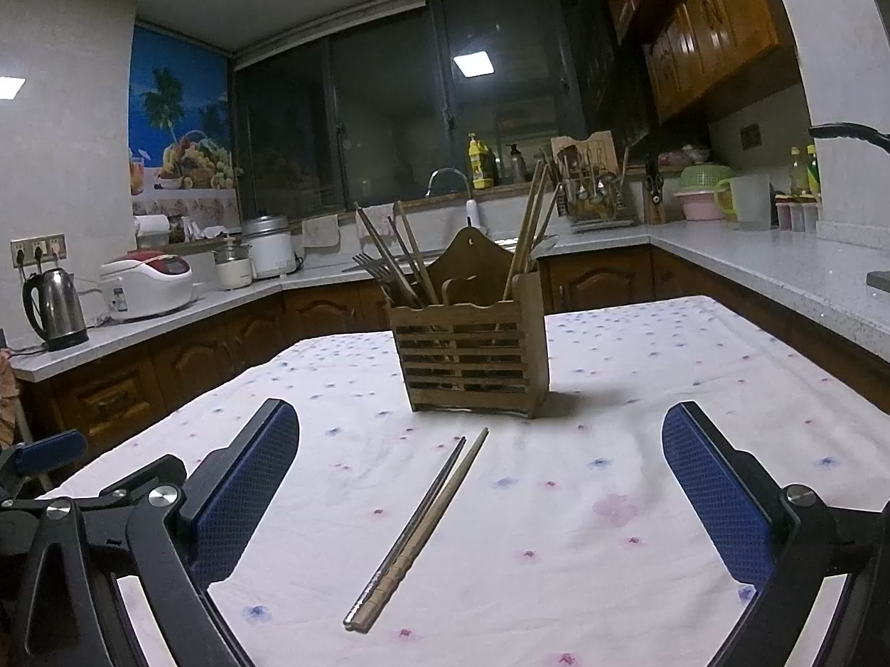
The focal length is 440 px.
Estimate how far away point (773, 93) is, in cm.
117.8
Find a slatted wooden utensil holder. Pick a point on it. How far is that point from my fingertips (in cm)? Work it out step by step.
Where the fingertips would meet: at (481, 396), depth ≈ 12.9 cm
Slatted wooden utensil holder: at (466, 357), depth ≈ 41.8 cm
Ahead = object depth − fingertip depth = 41.8 − 12.9 = 28.9 cm
Right of the fingertips ≈ -1.2 cm
Down from the fingertips ≈ 4.2 cm
Total distance = √(ahead² + right² + down²) = √(28.9² + (-1.2)² + 4.2²) = 29.2 cm
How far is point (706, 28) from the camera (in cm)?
106.1
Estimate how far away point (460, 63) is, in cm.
211.2
